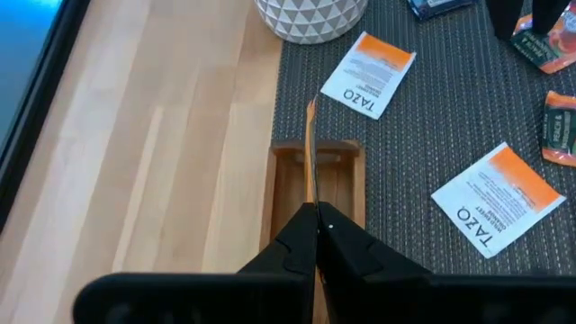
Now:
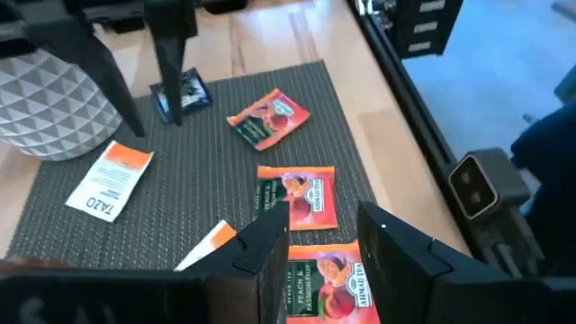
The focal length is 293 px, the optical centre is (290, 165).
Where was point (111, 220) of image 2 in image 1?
[373, 117]
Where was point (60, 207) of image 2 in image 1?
[315, 93]
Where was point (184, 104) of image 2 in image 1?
[440, 0]
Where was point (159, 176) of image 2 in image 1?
[419, 81]
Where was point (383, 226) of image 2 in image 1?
on the gripper
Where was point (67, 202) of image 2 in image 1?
[321, 90]
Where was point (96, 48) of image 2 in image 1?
out of view
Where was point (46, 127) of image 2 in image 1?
[325, 4]
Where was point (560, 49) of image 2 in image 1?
out of view
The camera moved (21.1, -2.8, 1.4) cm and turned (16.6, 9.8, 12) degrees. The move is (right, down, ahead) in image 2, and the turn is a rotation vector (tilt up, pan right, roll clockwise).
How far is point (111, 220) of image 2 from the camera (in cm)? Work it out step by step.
Match in image 1: (373, 117)
Lens distortion: small
With the camera's turn undone = (373, 117) rotated by (-16.6, -9.8, -12) degrees = (318, 192)
Disparity in x = 318 - 111 = 207 px
Pixels from centre = 318 - 290 = 28 px
Depth = (focal length * move right - pixels from centre * move ahead) / disparity = (293 * 21.1 - 28 * 1.4) / 207 = (6182.3 - 39.2) / 207 = 6143.1 / 207 = 29.7 cm
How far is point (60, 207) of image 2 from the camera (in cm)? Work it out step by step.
Match in image 1: (315, 93)
Lens distortion: small
With the camera's turn undone = (315, 93) rotated by (-16.6, -9.8, -12) degrees = (258, 181)
Disparity in x = 258 - 60 = 198 px
Pixels from centre = 258 - 290 = -32 px
Depth = (focal length * move right - pixels from centre * move ahead) / disparity = (293 * 21.1 - (-32) * 1.4) / 198 = (6182.3 - (-44.8)) / 198 = 6227.1 / 198 = 31.5 cm
